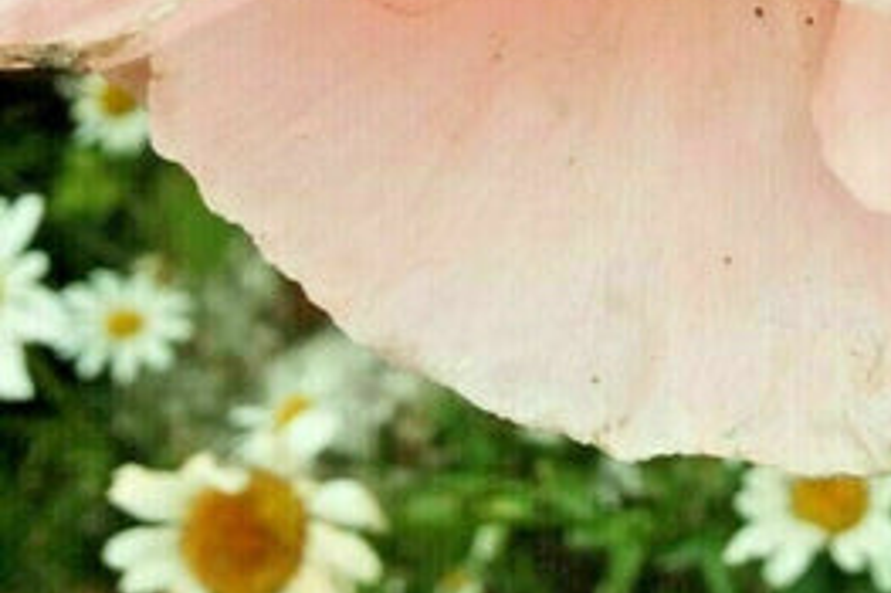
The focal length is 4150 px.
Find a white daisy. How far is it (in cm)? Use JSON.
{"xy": [242, 557], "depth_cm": 56.1}
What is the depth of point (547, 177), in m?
0.329
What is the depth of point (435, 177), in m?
0.328
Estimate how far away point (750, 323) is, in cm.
32.3
